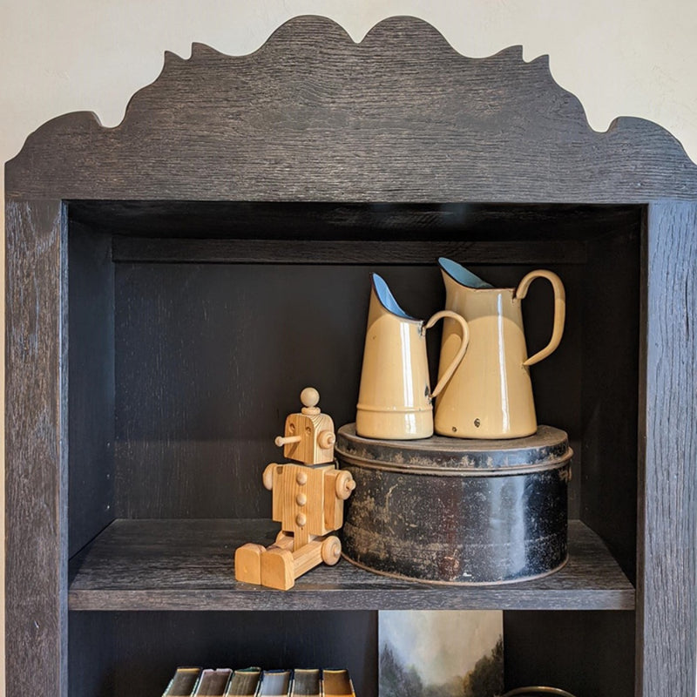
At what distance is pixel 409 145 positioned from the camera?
0.70 metres

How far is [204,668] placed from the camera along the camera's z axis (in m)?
1.02

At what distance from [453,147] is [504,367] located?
0.97 feet

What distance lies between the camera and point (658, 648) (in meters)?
0.73

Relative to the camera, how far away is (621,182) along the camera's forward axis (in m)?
0.71

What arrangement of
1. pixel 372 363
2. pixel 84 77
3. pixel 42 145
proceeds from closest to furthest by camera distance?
pixel 42 145 < pixel 372 363 < pixel 84 77

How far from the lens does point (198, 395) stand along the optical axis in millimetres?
1039

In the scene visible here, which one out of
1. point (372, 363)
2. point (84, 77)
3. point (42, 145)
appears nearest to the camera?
point (42, 145)

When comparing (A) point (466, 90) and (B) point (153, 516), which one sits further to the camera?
(B) point (153, 516)

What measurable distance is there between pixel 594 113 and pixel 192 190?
0.66 metres

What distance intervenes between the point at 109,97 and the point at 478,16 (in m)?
0.56

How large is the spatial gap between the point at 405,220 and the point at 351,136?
0.53 ft

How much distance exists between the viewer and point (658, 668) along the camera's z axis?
2.39 ft

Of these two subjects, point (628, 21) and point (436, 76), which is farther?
point (628, 21)

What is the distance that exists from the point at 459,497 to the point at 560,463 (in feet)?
0.46

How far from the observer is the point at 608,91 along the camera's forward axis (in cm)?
104

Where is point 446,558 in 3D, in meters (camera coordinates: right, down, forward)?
(0.11, 0.24, 0.77)

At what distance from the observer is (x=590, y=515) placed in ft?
3.25

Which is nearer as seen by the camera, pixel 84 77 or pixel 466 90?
pixel 466 90

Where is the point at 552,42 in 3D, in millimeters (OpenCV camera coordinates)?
(307, -460, 1031)

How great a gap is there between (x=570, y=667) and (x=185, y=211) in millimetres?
813

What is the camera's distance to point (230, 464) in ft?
3.43

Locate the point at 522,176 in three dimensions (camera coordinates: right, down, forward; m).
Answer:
(0.18, -0.18, 0.71)
